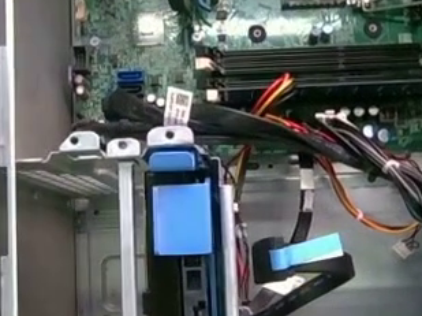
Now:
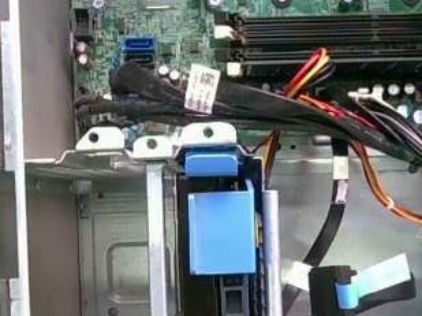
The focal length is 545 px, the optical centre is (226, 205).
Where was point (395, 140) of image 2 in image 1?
[353, 152]
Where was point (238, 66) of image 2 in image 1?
[216, 92]
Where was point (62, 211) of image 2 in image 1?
[59, 222]
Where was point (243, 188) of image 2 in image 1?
[202, 181]
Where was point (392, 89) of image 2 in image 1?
[357, 111]
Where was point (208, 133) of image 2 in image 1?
[169, 135]
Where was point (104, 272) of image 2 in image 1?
[98, 283]
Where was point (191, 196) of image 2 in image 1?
[156, 188]
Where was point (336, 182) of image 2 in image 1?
[303, 192]
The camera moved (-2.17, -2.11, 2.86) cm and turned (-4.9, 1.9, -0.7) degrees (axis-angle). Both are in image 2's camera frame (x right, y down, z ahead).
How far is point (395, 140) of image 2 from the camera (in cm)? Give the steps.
Same point in image 1: (353, 152)
Lens distortion: small
Corrected for the turn = (353, 152) rotated by (4.9, -1.9, 0.7) degrees = (336, 106)
Disparity in x = 336 - 395 = -59 px
Pixels from centre = 336 - 226 = 110 px
Depth = (focal length * move right - pixels from centre * move ahead) / disparity = (545 * (-2.17) - 110 * 2.86) / (-59) = (-1182.65 - 314.6) / (-59) = -1497.25 / (-59) = 25.4 cm
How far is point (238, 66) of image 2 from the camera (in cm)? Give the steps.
Same point in image 1: (216, 92)
Lens distortion: small
Corrected for the turn = (216, 92) rotated by (4.9, -1.9, 0.7) degrees = (199, 42)
Disparity in x = 199 - 238 = -39 px
Pixels from centre = 199 - 226 = -27 px
Depth = (focal length * move right - pixels from centre * move ahead) / disparity = (545 * (-2.17) - (-27) * 2.86) / (-39) = (-1182.65 - (-77.22)) / (-39) = -1105.43 / (-39) = 28.3 cm
